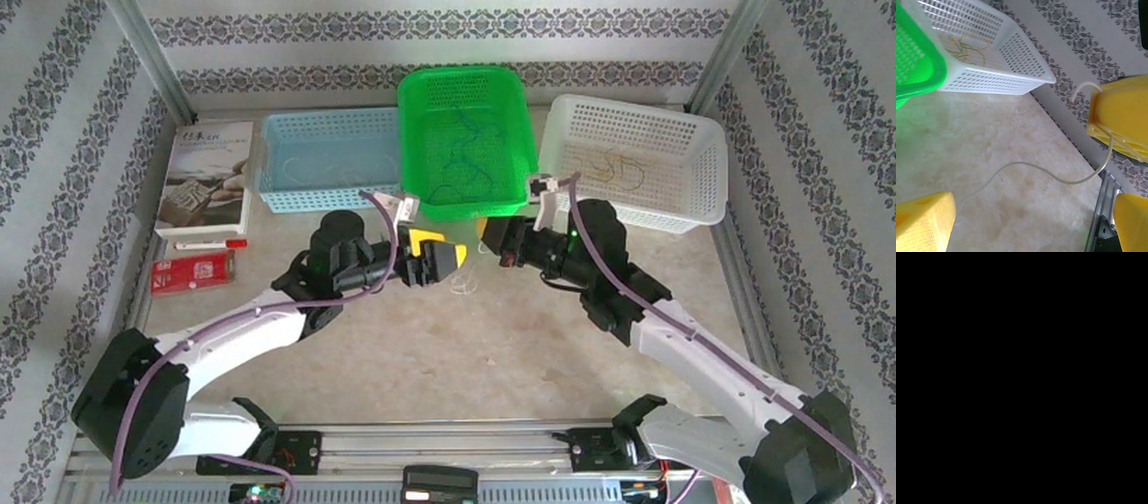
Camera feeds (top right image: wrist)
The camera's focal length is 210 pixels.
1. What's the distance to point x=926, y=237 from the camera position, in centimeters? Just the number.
7.3
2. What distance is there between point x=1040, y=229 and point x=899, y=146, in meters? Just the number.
0.266
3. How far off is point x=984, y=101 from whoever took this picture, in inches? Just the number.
19.0
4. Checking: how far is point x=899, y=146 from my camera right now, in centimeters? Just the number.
29.6
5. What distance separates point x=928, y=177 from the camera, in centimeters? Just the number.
29.6
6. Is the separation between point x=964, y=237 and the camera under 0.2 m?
no
